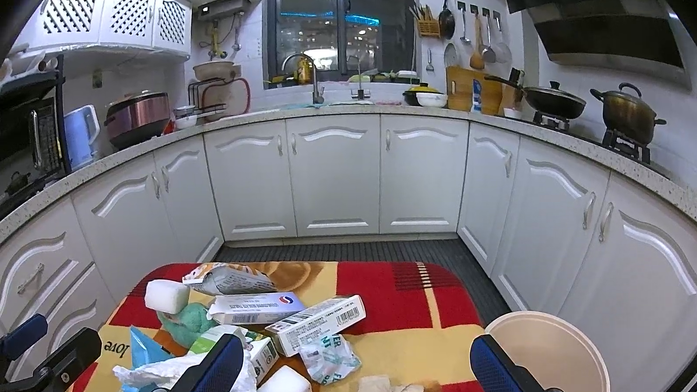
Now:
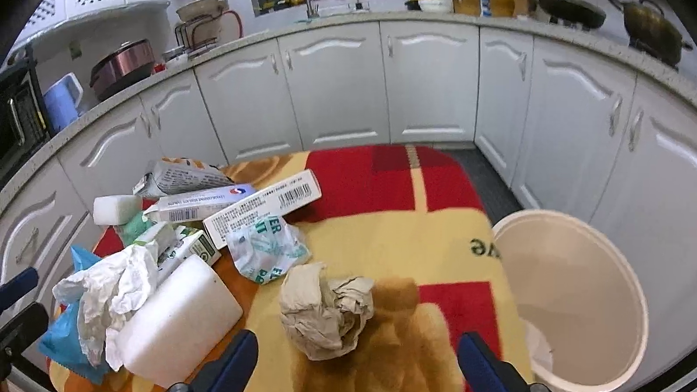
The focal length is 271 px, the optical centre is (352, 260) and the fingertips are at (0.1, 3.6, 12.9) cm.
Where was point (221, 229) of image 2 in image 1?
[293, 341]
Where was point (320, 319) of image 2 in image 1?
out of view
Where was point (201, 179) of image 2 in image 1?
[253, 284]
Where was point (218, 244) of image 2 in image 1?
[289, 352]
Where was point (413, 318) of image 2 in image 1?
out of view
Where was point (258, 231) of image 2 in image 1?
[325, 346]
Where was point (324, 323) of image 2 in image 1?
out of view
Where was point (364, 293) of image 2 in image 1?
out of view
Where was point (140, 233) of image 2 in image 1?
[203, 329]
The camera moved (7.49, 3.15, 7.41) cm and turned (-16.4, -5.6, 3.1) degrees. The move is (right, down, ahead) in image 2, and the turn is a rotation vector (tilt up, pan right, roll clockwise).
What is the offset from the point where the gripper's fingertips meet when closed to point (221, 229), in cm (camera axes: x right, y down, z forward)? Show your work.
Same point in image 1: (293, 341)
Lens distortion: too large to triangulate
Estimated depth ≈ 19.9 cm
Right of the camera ≈ -10.5 cm
Down from the camera ≈ -2.5 cm
From the fingertips = (right, down, depth) - fingertips = (-10.5, -2.5, 19.9) - (0.1, 3.6, 12.9) = (-10.6, -6.1, 7.0) cm
Between the fingers? no
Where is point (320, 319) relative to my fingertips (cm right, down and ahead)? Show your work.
Same point in image 1: out of view, so can't triangulate
Estimated depth ≈ 14.2 cm
Right of the camera = (x - centre x) * depth / focal length = (320 - 352) * 14.2 / 271 = -1.7 cm
Down from the camera = (y - centre y) * depth / focal length = (319 - 260) * 14.2 / 271 = 3.1 cm
From the fingertips = (right, down, depth) - fingertips = (-1.7, 3.1, 14.2) - (0.1, 3.6, 12.9) = (-1.8, -0.5, 1.3) cm
Between the fingers? maybe
